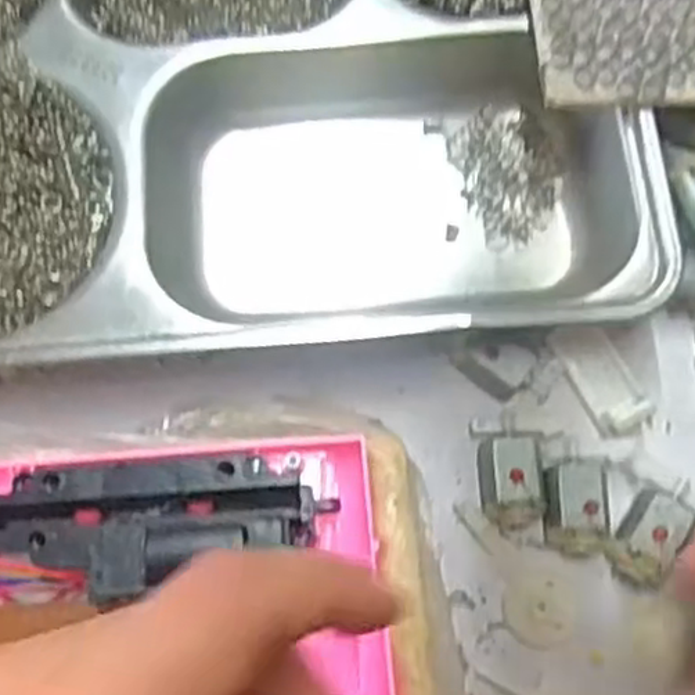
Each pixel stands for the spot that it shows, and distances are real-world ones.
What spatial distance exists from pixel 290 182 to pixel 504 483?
12.8 centimetres

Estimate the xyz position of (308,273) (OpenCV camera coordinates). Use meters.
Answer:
(-0.014, -0.026, 0.328)

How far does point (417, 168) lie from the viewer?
13.45 inches

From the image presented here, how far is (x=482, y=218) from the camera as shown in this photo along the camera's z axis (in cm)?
33.6

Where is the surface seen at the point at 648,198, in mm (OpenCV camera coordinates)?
(95, -47, 301)

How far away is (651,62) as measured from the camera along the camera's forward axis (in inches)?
12.00

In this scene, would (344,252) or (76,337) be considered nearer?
(76,337)

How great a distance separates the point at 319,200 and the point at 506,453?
110mm

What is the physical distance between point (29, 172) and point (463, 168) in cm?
15.2

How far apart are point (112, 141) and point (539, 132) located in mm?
151

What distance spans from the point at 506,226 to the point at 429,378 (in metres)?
0.061

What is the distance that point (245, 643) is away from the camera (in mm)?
168

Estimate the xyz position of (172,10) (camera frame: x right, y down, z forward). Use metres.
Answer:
(-0.062, -0.120, 0.326)

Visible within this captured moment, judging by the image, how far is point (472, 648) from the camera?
309 mm

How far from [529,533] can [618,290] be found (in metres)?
0.085

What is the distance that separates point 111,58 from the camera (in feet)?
1.031

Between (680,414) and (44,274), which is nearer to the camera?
(44,274)

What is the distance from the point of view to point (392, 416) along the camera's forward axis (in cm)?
32.9

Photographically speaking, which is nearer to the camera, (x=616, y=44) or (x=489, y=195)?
(x=616, y=44)

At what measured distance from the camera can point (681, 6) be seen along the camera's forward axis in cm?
31.0

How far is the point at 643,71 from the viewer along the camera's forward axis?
0.996 ft
